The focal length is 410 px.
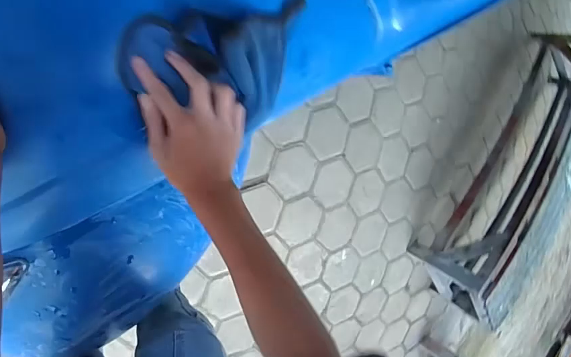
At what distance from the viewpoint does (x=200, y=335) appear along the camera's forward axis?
71.6cm

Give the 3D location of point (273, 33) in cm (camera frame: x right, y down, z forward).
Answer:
(-0.6, -16.5, 45.8)

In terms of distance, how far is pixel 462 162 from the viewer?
2141 millimetres

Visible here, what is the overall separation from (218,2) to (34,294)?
52.3cm

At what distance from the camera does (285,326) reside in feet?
1.341

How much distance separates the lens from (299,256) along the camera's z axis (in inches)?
66.12

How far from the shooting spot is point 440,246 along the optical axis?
2116 millimetres

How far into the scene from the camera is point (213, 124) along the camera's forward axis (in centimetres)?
42.5

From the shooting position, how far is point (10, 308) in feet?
1.759

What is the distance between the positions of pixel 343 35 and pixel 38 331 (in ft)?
2.220

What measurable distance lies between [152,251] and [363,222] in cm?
129.9

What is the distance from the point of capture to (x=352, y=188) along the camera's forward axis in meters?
1.755

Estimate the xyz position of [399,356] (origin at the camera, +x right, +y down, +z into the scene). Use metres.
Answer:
(0.754, 1.020, 2.259)

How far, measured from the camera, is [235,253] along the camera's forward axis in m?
0.433

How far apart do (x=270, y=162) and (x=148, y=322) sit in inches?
31.92

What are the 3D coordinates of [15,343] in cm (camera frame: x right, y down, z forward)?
(-46.4, 30.6, 57.9)
